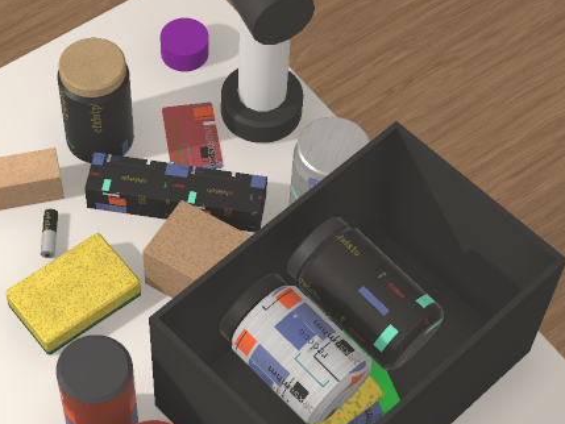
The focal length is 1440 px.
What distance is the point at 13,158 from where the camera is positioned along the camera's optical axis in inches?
56.32

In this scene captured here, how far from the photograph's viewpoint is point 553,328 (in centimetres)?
232.6

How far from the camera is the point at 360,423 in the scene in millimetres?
1267

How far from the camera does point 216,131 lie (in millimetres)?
1509

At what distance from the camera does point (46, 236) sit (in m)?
1.41

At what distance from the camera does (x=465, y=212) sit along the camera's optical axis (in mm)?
1309

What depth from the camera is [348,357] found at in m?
1.17

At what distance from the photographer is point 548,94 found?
8.479ft

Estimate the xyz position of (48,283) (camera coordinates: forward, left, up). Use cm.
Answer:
(137.0, 22.5, -6.9)

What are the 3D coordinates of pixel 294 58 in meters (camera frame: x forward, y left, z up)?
(2.606, -0.021, 0.277)

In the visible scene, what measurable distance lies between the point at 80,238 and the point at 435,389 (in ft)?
1.37

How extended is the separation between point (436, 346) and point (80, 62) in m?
0.44

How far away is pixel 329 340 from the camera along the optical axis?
3.847 feet

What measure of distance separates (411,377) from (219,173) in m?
0.28

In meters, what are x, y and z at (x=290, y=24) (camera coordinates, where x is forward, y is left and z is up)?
(1.363, -0.007, 0.177)
